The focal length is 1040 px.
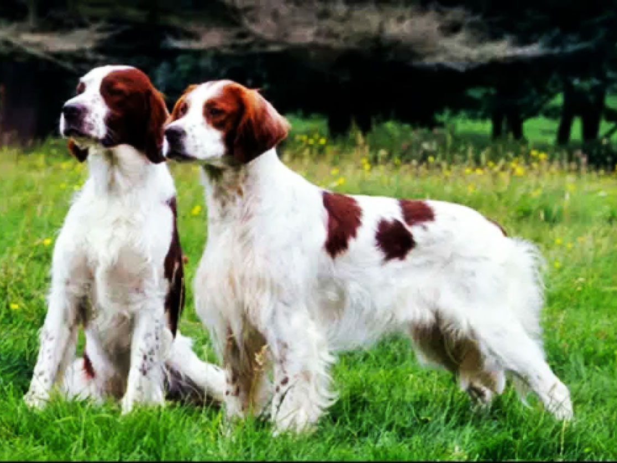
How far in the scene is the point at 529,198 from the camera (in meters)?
8.89

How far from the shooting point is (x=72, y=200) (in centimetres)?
431

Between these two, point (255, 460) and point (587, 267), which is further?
point (587, 267)

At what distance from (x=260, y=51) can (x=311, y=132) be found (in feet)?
4.91

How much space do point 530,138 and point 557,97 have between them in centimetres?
597

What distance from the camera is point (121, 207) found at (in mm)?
4003

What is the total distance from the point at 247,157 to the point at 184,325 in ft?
6.68

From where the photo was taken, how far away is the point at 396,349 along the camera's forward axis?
5225mm

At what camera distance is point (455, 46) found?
16077 mm

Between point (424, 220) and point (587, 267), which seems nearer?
point (424, 220)

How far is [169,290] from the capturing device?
13.4 ft

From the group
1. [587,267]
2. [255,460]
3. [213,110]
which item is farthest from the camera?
[587,267]

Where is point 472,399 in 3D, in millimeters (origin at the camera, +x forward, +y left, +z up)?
(4289, -676, -694)

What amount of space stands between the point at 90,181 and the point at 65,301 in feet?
1.57

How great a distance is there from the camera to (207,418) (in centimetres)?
378

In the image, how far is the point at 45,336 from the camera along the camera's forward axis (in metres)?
4.07

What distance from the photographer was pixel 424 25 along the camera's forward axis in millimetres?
15839

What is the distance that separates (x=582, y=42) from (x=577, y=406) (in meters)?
13.6

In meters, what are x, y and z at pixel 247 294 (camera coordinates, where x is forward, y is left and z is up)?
(3.87, 0.23, -0.23)

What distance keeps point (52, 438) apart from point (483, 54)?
13.5 m

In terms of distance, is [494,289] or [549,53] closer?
[494,289]

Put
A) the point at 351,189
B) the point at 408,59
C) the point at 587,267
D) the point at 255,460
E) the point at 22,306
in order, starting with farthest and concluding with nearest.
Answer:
the point at 408,59 > the point at 351,189 > the point at 587,267 > the point at 22,306 > the point at 255,460

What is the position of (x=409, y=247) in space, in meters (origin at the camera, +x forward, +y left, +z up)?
(4.21, -0.41, -0.06)
